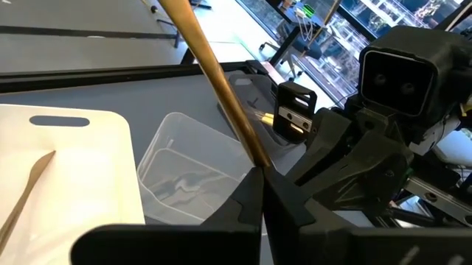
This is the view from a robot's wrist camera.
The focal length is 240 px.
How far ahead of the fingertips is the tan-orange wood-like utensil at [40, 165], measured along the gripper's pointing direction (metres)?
Something like 0.163 m.
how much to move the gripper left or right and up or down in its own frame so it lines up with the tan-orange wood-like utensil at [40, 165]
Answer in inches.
It's 10.0 in to the left and 3.1 in down in the gripper's frame.
